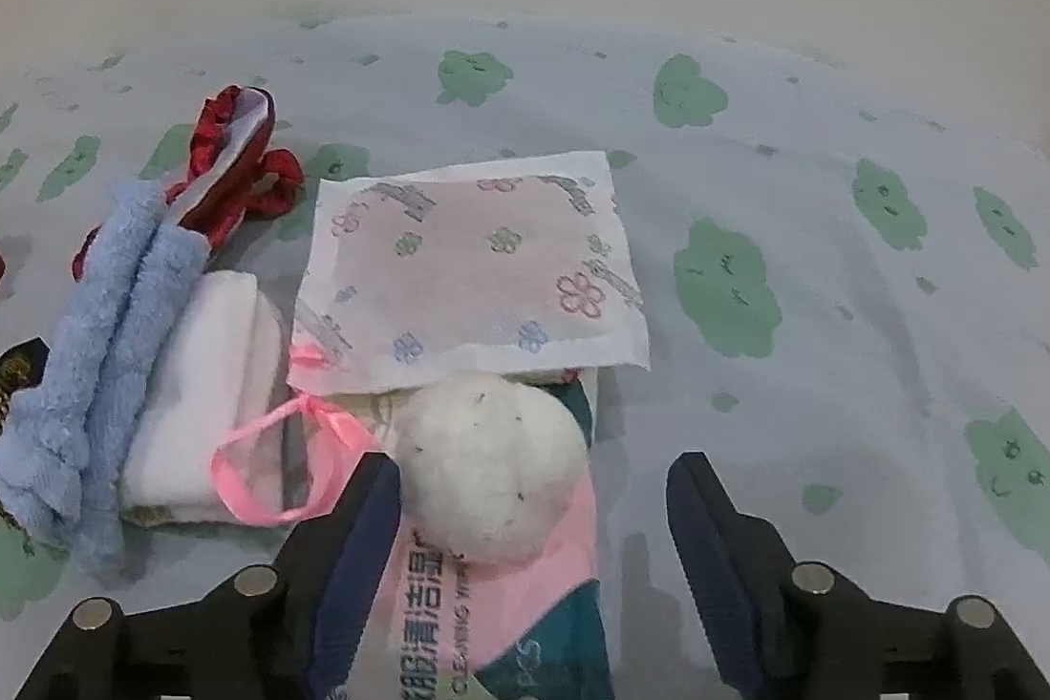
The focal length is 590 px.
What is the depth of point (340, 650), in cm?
7.0
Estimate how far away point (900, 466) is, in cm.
17.1
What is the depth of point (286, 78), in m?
0.34
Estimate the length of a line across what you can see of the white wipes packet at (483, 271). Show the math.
Physical span ≈ 10.0 cm
Edge pixels: (300, 289), (630, 257)
Apparent span = sqrt((630 - 300)^2 + (289 - 257)^2) = 332 px
